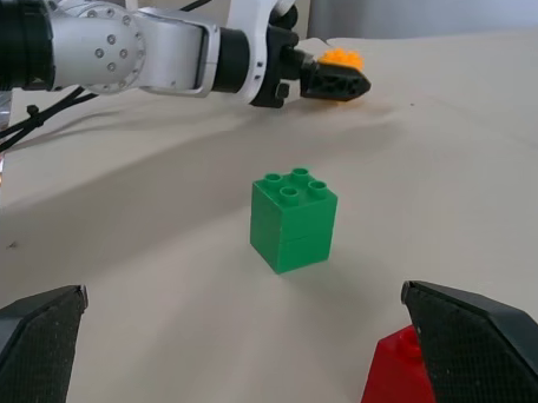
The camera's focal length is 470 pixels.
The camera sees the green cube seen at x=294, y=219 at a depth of 0.227 metres.
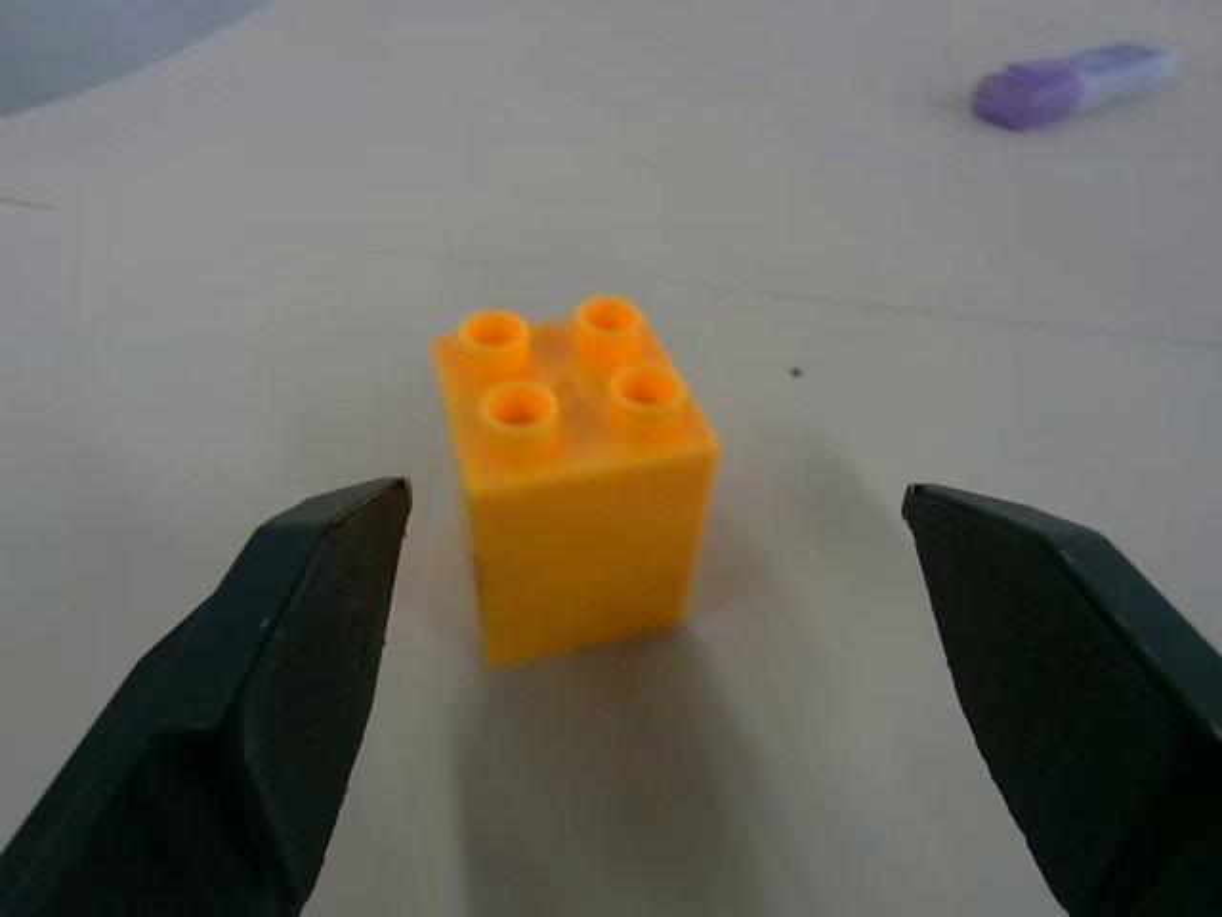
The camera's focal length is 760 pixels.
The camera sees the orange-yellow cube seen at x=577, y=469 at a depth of 0.097 metres.
